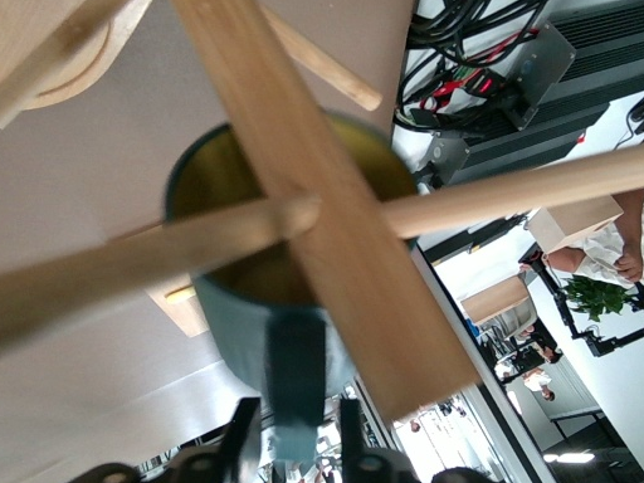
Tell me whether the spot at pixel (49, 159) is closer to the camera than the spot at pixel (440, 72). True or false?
true
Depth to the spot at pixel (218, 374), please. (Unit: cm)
111.2 cm
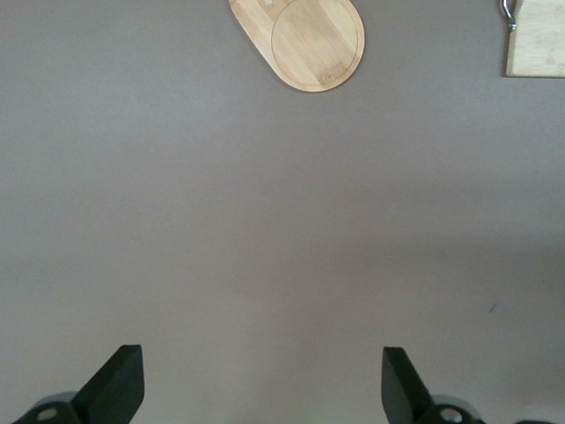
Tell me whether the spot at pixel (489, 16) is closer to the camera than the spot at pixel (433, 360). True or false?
true
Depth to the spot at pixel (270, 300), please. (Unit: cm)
64.4 cm
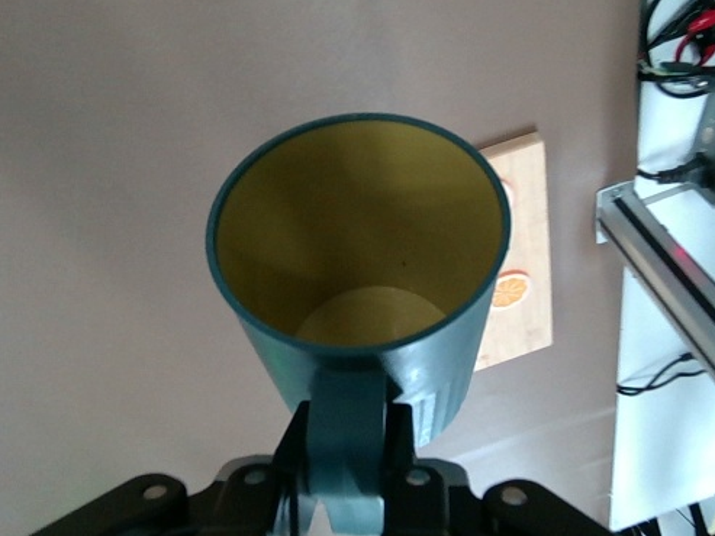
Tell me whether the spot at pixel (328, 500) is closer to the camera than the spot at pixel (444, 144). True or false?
true
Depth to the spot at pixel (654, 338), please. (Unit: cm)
79.8 cm
